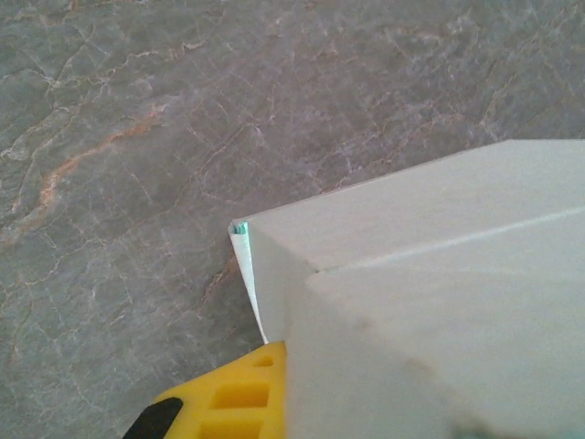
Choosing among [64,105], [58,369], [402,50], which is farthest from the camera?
[402,50]

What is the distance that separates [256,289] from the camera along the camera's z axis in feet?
0.674

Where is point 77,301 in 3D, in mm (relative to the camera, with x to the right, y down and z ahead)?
(-116, 44, 196)

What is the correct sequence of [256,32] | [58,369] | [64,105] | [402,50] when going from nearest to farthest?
[58,369] → [64,105] → [256,32] → [402,50]

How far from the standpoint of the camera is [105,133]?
214mm

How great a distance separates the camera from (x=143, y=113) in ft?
0.721

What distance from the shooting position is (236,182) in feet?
0.735

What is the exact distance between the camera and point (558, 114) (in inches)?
11.18

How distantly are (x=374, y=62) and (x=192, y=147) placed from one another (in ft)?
0.474

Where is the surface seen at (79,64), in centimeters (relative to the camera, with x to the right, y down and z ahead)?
(-12.7, -9.5, 21.7)

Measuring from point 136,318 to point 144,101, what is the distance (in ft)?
0.426

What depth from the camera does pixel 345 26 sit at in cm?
25.9

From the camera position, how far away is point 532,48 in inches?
11.44

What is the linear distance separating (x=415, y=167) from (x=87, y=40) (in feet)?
0.740

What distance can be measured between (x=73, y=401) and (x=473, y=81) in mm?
336

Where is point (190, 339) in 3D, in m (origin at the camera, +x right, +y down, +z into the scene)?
(-0.055, 0.068, 0.204)

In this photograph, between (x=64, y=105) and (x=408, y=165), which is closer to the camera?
(x=64, y=105)

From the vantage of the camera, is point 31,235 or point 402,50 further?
point 402,50

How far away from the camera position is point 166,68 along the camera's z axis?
22.8 centimetres

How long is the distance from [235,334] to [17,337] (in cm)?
11.4

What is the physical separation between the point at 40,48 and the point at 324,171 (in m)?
0.188

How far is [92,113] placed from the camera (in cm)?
21.4

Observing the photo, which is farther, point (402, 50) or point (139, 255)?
point (402, 50)
